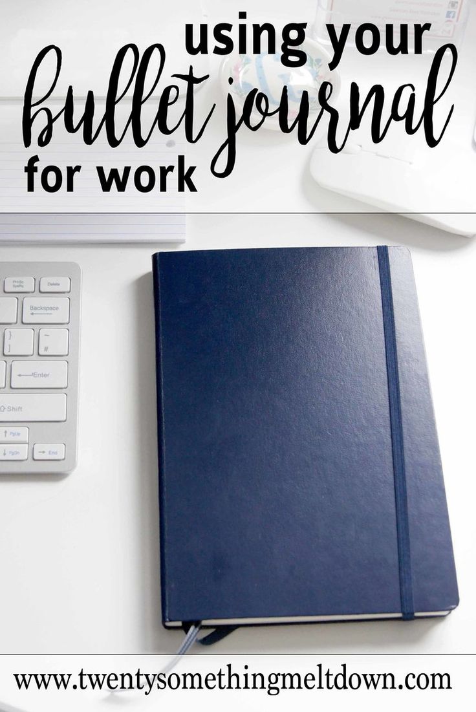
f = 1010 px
In this image, the depth of the keyboard key at pixel (39, 374) is roughly 22.1 in.
The distance separating the navy blue notebook at pixel (295, 441) and the blue elastic closure strap at pixel (397, 439) is roughly 2.2 in.
The range from the camera to the blue elastic closure strap is 21.4 in.
Of the spot at pixel (265, 185) and the navy blue notebook, the more remote from the camera is the spot at pixel (265, 185).
The depth of the spot at pixel (308, 467) is 21.0 in.
